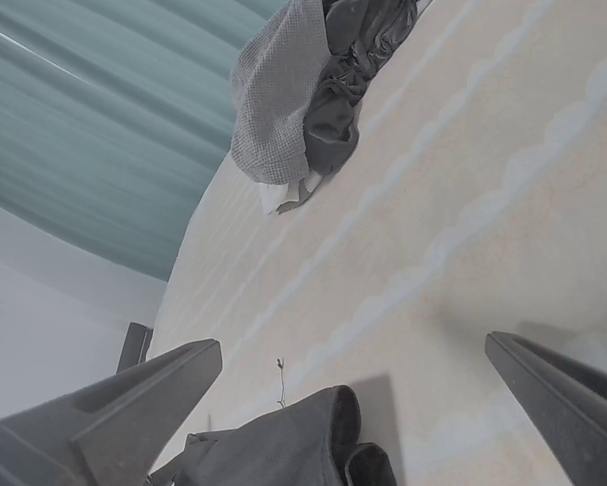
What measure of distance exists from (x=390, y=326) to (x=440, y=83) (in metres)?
0.167

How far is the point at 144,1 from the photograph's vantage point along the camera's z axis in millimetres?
1038

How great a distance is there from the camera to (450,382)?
109 mm

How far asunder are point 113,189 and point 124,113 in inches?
24.36

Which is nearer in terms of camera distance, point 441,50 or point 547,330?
point 547,330

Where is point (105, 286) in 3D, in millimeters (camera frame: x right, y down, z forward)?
(-1748, 423, 2380)

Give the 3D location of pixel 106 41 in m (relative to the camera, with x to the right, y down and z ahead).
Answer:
(-1.074, -0.984, 1.161)

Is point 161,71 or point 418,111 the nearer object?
point 418,111

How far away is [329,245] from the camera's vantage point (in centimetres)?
23.1

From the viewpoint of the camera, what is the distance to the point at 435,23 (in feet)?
0.661

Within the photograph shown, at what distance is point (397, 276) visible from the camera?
157 millimetres

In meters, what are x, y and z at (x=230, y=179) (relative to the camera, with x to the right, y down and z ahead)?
(-0.215, -0.179, 0.841)

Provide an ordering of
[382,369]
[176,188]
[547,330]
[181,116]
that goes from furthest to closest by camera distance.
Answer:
1. [176,188]
2. [181,116]
3. [382,369]
4. [547,330]

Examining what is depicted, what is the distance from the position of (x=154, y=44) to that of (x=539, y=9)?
5.442ft

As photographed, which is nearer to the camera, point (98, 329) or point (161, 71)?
point (161, 71)

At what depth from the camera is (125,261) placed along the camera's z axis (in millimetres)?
2470

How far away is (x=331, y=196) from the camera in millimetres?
259

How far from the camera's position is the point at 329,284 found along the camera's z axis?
0.701 feet

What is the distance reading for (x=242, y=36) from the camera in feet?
3.942

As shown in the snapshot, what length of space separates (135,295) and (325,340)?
2809mm

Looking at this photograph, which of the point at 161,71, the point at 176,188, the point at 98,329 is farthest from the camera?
the point at 98,329

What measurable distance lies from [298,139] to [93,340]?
2828 millimetres

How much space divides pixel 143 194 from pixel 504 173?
7.245 ft
